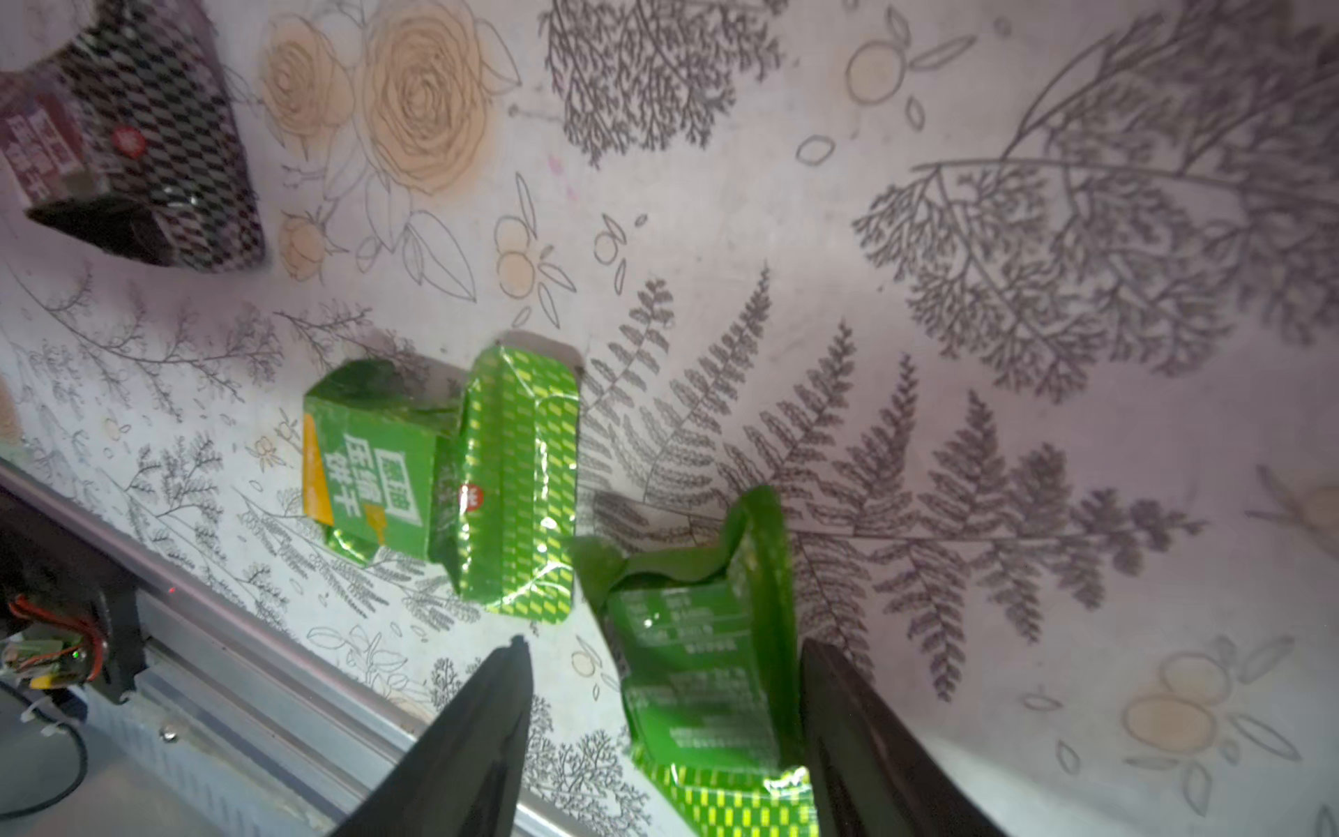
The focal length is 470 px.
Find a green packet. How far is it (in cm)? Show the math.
Position in the image: (448, 480)
Endpoints: (303, 477), (575, 485)
Size in the image = √((575 − 303)² + (485 − 477)²) = 272 px
Physical size ≈ 7.1 cm
Distance from the camera = focal length × physical size / size in the image = 470 × 7.1 / 272 = 12.3 cm
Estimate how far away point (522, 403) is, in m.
0.112
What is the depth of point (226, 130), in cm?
13.2
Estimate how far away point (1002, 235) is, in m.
0.080
